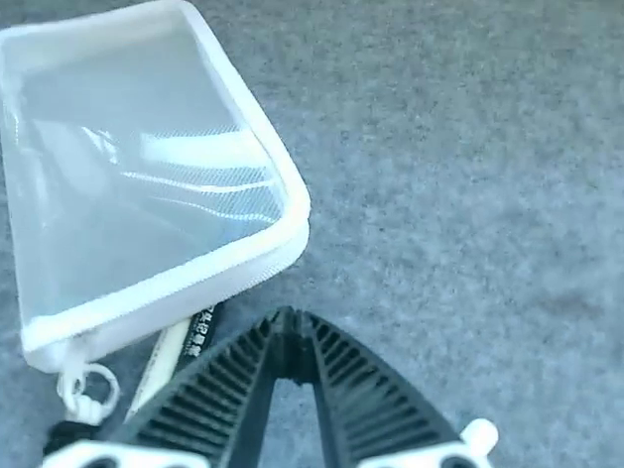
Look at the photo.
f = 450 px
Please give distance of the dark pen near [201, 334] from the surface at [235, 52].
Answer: 0.186 metres
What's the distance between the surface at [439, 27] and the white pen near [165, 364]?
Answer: 0.255 metres
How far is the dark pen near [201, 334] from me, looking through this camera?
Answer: 0.190 metres
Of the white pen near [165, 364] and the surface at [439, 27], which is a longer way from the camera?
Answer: The surface at [439, 27]
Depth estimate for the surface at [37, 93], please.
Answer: 0.277 metres
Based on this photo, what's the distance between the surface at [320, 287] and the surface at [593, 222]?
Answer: 0.135 metres
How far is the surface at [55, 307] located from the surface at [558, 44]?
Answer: 0.314 metres
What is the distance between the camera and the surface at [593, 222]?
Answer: 0.212 metres
